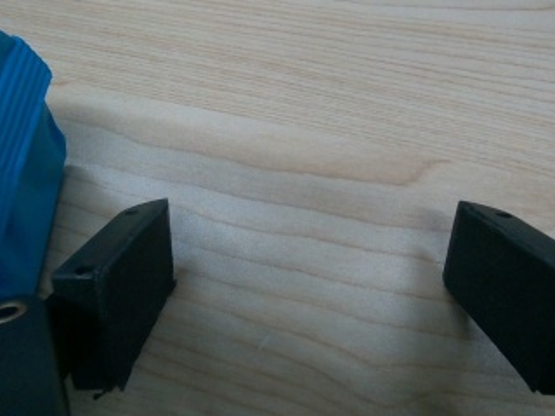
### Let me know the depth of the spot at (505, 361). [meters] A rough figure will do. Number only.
0.09

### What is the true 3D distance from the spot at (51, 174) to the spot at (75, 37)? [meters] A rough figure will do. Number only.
0.08

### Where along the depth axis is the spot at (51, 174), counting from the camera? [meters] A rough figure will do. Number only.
0.10

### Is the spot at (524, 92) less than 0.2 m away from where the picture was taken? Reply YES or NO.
YES.

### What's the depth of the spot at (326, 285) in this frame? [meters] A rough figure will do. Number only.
0.10

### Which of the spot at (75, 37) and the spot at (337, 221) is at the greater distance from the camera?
spot at (75, 37)

